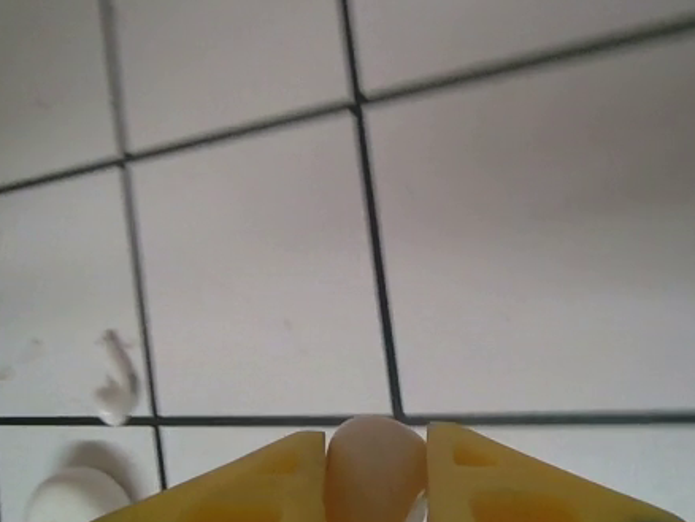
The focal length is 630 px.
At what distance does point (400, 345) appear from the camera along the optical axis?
0.20 meters

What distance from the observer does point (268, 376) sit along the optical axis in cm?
21.7

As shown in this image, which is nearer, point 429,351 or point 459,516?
point 459,516

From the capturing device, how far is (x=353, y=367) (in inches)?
7.97

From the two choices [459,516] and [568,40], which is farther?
[568,40]

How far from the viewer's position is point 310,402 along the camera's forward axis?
0.690ft

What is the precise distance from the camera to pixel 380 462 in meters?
0.08

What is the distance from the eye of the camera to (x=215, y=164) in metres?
0.22

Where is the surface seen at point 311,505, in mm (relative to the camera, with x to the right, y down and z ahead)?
(-4, 27, 70)

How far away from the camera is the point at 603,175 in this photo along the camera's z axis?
0.17m

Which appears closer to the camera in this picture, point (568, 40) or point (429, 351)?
point (568, 40)

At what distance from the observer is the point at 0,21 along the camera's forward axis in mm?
266

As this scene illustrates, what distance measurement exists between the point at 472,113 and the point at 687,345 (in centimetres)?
8.5

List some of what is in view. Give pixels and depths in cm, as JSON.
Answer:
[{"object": "scrap", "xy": [115, 379], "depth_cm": 24.5}, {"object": "disc", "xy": [67, 505], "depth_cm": 23.7}]

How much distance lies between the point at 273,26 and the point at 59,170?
0.11m

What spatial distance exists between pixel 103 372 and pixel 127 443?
1.16 inches

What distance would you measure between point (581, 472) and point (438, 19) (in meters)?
0.14

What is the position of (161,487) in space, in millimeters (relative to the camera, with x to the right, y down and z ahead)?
(-71, 86, 242)
